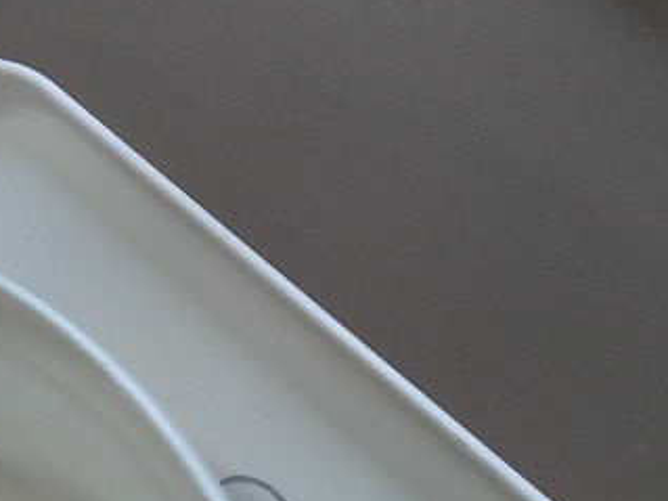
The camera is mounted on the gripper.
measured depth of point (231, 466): 0.223 metres.
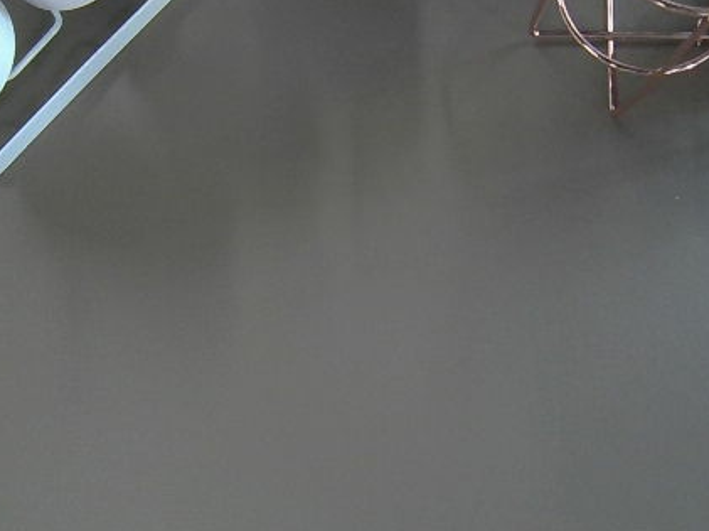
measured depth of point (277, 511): 0.385 metres.
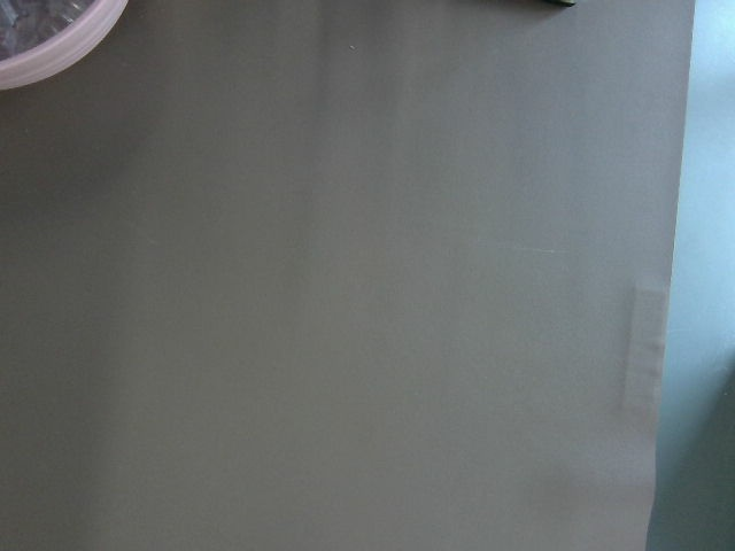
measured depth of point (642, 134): 0.413 metres.
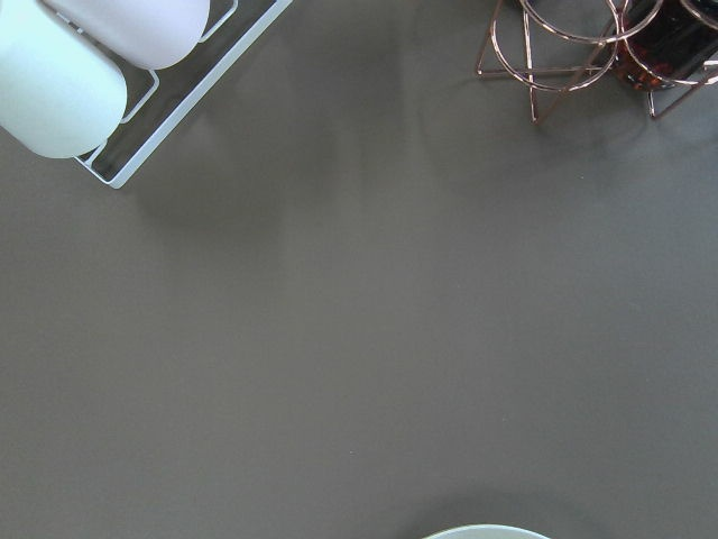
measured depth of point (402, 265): 0.386 metres.
